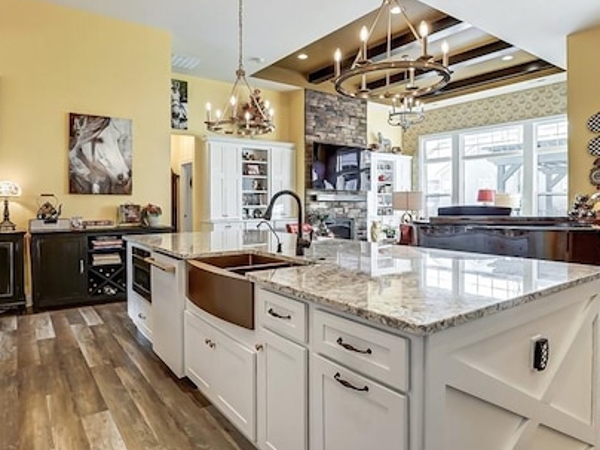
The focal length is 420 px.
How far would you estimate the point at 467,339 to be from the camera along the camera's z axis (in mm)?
1322

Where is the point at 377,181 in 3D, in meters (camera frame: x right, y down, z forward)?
(1.81, -1.04, 9.81)

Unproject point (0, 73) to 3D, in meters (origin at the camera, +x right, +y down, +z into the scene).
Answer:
(-3.27, -1.66, 4.30)

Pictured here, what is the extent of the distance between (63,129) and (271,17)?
112 inches

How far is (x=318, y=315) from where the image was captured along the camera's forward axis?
1.52 metres

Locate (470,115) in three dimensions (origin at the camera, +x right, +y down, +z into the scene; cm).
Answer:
(384, -252, 945)

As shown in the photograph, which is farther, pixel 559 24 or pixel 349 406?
pixel 559 24

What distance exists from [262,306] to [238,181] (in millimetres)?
5803

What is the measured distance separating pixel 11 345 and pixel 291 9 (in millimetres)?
4411

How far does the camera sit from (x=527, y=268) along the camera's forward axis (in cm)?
209

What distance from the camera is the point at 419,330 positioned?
1.15m

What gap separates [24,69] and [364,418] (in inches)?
200

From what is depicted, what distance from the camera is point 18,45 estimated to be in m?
4.37

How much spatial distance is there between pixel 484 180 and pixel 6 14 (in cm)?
918

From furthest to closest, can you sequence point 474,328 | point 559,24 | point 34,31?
1. point 559,24
2. point 34,31
3. point 474,328

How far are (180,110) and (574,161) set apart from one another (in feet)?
19.8

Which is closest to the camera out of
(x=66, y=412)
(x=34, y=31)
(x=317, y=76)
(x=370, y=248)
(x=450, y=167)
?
(x=66, y=412)

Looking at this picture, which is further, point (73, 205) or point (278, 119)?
point (278, 119)

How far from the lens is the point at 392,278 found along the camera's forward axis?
182 cm

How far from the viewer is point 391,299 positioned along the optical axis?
4.73ft

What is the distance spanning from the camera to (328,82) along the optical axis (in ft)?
25.5

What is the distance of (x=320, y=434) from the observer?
60.9 inches
